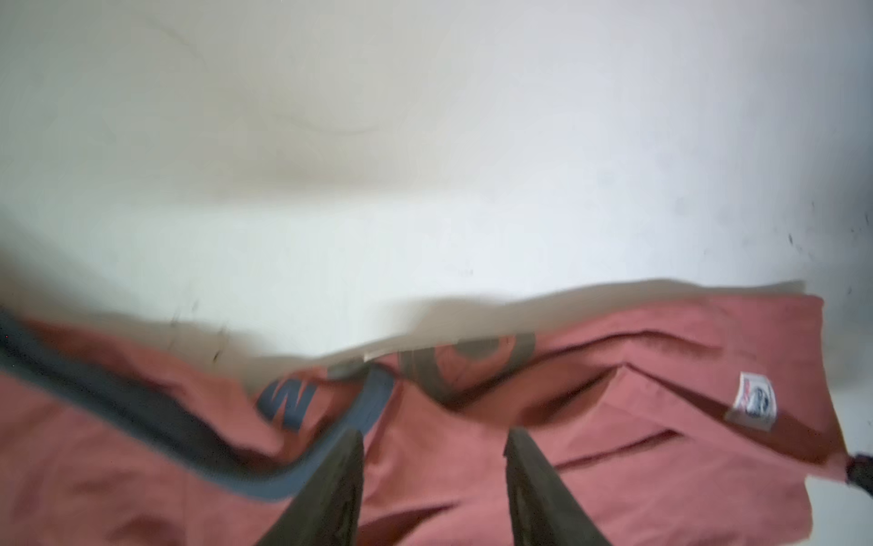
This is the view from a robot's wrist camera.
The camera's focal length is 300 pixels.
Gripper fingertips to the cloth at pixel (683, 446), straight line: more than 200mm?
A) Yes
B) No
A) Yes
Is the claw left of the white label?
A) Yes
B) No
A) Yes
